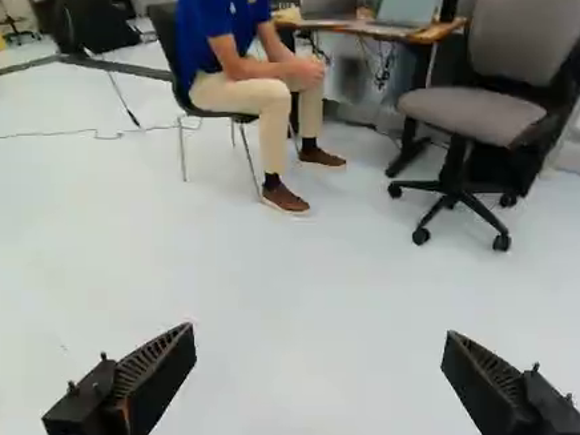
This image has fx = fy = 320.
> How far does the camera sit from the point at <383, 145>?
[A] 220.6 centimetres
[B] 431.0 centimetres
[A]
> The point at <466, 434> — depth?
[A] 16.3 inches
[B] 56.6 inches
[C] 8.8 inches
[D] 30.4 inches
[D]
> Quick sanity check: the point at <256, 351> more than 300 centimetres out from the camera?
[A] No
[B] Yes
[A]
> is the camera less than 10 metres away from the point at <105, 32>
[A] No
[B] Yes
[B]
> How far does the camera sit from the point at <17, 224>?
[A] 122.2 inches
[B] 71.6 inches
[B]
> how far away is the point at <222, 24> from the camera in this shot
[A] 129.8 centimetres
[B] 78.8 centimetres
[A]
